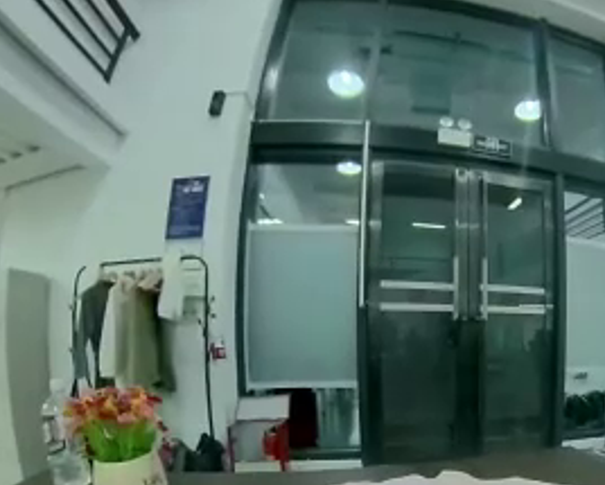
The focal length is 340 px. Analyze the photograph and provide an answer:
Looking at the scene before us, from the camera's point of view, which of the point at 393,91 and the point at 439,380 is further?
the point at 393,91

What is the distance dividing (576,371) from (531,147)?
6.638ft

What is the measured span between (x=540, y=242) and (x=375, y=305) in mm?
1482

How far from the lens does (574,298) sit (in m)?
2.234

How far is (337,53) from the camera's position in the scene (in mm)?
3259

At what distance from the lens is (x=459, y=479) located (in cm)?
41.3

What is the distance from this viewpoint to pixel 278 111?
317.1cm

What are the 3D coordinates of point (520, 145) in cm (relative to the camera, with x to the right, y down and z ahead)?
(170.7, -94.1, 257.2)

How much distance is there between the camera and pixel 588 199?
2.477m

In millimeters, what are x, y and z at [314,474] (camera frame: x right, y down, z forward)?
(-8, 415, 551)

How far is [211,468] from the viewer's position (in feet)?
6.171

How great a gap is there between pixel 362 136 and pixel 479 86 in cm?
126.1

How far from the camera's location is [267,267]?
2.790 metres

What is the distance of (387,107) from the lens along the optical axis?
2999mm

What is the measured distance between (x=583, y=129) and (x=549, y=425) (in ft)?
9.595

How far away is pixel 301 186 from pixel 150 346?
5.184 ft

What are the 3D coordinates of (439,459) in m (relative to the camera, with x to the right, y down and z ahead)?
(0.936, 1.632, 2.099)

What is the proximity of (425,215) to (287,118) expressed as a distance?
4.707 ft

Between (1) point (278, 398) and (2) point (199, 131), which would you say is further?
(2) point (199, 131)

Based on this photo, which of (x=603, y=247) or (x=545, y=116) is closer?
(x=603, y=247)

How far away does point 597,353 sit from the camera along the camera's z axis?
2069 mm
